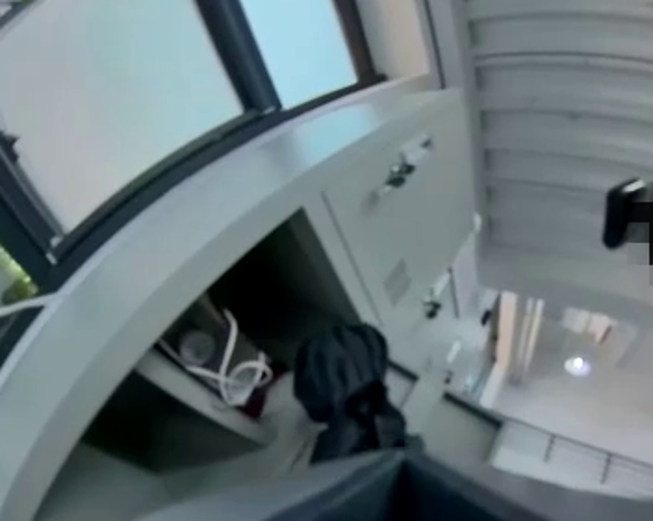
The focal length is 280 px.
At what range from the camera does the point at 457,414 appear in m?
0.335

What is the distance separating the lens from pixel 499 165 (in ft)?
4.835

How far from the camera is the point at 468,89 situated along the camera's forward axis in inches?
48.21

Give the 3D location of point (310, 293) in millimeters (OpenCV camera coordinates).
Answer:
(-26, 54, 460)

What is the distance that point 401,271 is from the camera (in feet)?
1.494

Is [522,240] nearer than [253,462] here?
No

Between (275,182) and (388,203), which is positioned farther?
(388,203)

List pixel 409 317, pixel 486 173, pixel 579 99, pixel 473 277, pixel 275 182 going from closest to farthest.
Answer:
1. pixel 275 182
2. pixel 409 317
3. pixel 473 277
4. pixel 579 99
5. pixel 486 173

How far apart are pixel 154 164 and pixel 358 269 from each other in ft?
2.725

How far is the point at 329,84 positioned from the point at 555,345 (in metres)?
5.332

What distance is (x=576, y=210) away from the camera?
49.59 inches

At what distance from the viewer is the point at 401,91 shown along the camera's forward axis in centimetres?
106.0

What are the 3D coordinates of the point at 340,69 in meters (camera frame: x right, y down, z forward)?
(0.026, -0.910, 1.259)

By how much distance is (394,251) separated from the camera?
1.418ft

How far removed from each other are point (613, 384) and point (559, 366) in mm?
1012

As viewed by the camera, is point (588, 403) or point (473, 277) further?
point (588, 403)

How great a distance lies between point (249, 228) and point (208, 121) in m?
0.895

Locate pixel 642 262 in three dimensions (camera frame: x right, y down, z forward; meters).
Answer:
(1.894, -0.091, 1.045)

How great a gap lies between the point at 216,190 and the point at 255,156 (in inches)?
6.20

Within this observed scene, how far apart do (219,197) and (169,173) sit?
1.827 ft

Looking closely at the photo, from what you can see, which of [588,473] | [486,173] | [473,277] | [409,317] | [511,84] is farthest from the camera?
[588,473]

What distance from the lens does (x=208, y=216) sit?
1.024 ft

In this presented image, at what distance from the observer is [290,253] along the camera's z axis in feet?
1.279
